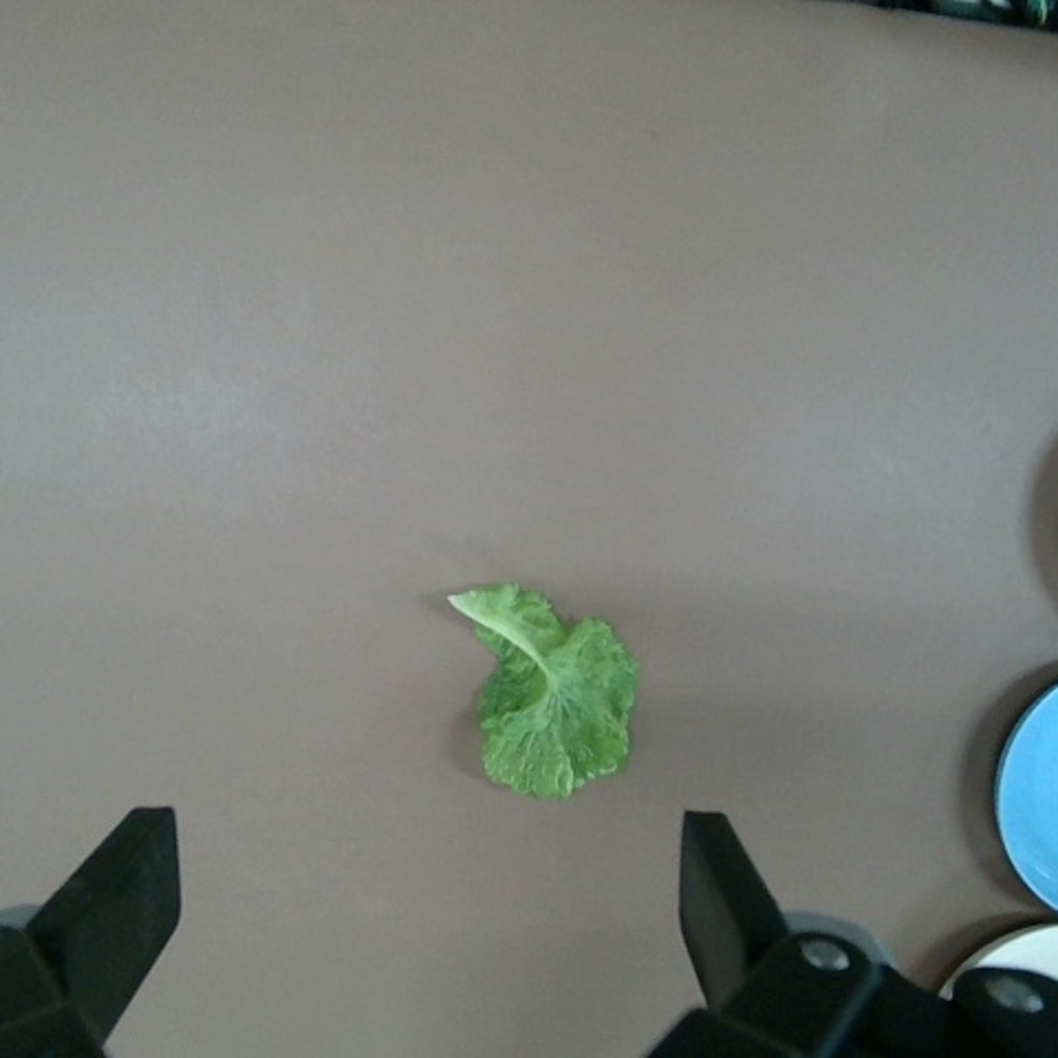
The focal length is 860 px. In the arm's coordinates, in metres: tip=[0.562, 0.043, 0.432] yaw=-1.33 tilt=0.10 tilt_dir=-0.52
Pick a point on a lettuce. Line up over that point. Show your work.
Lettuce: at (560, 688)
Going straight down, the gripper lands at: (428, 616)
Offset right in the image ≈ 0.091 m
Offset up in the image ≈ -0.050 m
Image right, in the arm's axes = (cos(yaw), sin(yaw)) = (cos(-1.33), sin(-1.33)) = (0.238, -0.971)
Image up, in the arm's axes = (-sin(yaw), cos(yaw)) = (0.971, 0.238)
Move = offset right · image right + offset up · image up = 0.091 · (0.238, -0.971) + (-0.050) · (0.971, 0.238) = (-0.027, -0.100) m
Target = tip + move = (0.562, 0.043) + (-0.027, -0.100) = (0.535, -0.057) m
Length of the move = √((-0.027)² + (-0.100)²) = 0.104 m
Lined up already (within 0.02 m)? 0.104 ≥ 0.02, so no
